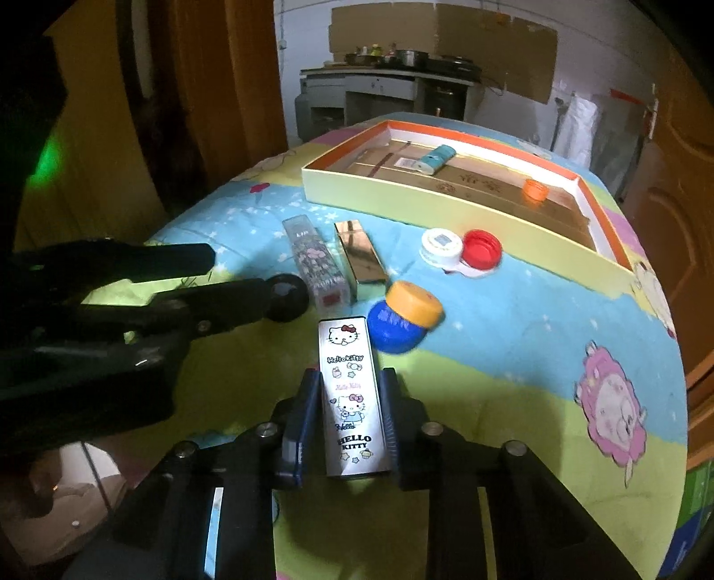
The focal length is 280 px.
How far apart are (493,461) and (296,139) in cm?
288.5

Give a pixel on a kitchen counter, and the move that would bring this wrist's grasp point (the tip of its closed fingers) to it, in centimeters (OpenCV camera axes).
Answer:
(383, 84), offset (19.8, -141.4, 117.6)

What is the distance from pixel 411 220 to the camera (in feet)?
0.68

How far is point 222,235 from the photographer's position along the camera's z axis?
208mm

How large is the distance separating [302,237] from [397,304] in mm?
80

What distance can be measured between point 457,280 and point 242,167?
0.30 metres

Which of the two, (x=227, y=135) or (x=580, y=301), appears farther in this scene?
(x=227, y=135)

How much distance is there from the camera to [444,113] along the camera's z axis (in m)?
1.36

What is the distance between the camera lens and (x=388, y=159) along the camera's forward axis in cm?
28.6

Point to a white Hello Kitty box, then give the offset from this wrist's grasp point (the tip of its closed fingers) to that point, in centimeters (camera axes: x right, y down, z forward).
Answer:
(350, 393), offset (-0.1, 0.0, -1.7)

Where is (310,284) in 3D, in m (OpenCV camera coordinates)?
(-0.022, -0.012, 0.149)

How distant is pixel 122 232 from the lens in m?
0.20

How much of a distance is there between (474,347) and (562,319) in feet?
0.25

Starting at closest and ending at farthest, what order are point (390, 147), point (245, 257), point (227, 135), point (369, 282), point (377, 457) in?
point (377, 457)
point (369, 282)
point (245, 257)
point (227, 135)
point (390, 147)

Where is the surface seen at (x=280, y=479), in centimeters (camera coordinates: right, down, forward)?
(-1.9, 4.6, 6.1)

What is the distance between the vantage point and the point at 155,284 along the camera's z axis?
0.572ft

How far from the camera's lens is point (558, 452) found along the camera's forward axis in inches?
3.69

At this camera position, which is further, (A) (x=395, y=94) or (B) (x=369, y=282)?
(A) (x=395, y=94)

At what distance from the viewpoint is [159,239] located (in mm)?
212
